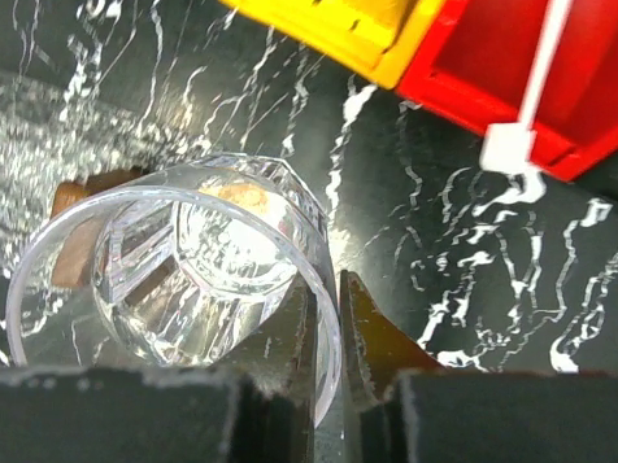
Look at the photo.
[INFO] camera-to-surface at (170, 451) distance (metres): 0.036
[INFO] the surface at (66, 230) → the surface at (170, 451) length (metres): 0.109
[INFO] Distance (the surface at (210, 65), the surface at (444, 234)) (metres): 0.197
